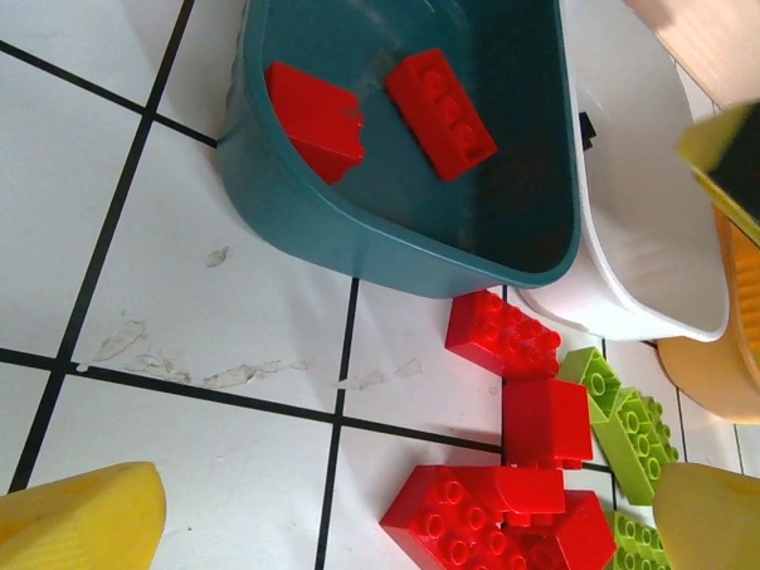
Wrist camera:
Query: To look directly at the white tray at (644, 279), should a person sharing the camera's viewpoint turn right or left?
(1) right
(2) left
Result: (1)
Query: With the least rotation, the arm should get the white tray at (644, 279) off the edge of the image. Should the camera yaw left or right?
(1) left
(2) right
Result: (1)
